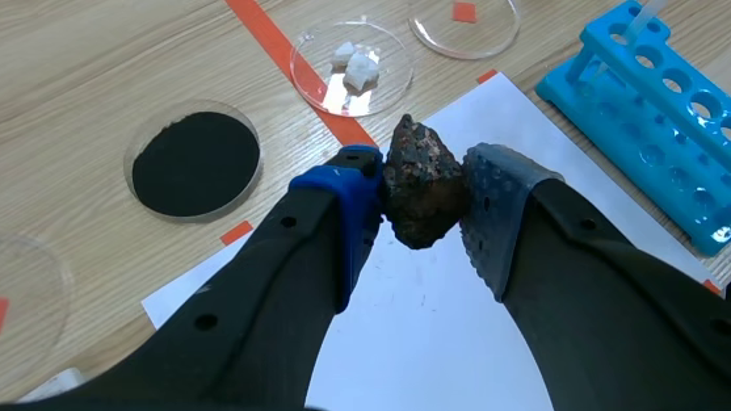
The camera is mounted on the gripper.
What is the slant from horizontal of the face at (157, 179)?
2 deg

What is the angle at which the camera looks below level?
66 deg

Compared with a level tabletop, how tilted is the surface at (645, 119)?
7 deg

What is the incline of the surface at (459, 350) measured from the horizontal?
1 deg

